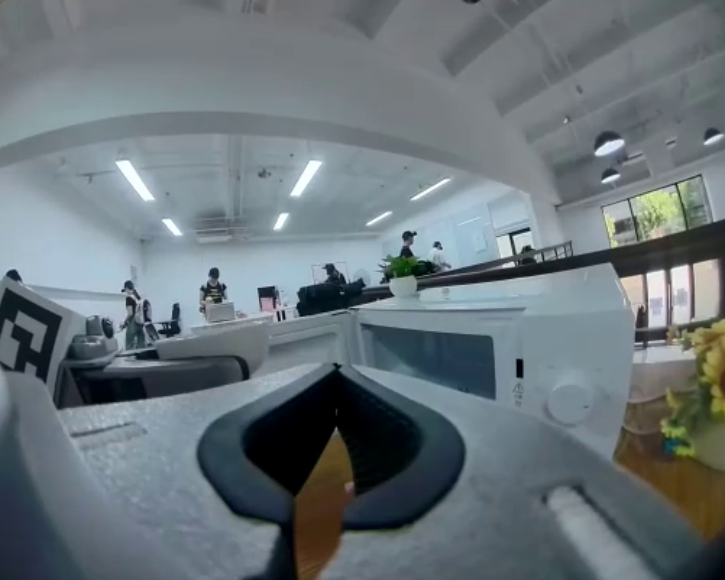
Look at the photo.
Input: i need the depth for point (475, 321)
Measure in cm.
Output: 25.1 centimetres
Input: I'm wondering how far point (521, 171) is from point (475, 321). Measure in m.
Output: 4.234 metres
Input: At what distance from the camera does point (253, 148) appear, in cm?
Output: 267.0 centimetres
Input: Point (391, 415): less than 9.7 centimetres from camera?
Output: yes
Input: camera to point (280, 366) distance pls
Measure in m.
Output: 0.400 metres
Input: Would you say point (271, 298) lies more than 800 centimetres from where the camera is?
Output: no
